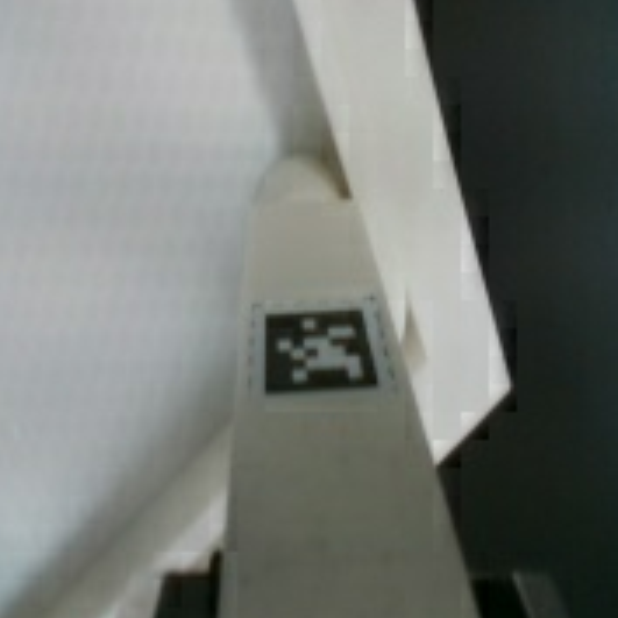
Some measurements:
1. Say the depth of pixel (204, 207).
About 17.7 centimeters.
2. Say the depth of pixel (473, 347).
About 16.6 centimeters.
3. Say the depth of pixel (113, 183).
About 17.2 centimeters.
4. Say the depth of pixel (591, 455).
About 21.5 centimeters.
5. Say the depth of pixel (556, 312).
About 20.1 centimeters.
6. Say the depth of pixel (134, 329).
About 18.3 centimeters.
